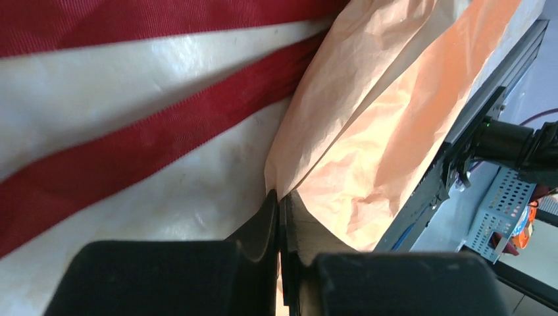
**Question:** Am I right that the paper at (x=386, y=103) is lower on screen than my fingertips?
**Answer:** no

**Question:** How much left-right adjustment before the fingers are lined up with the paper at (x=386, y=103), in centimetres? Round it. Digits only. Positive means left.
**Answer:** -7

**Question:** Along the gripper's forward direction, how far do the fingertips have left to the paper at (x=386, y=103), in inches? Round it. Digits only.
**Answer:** 3

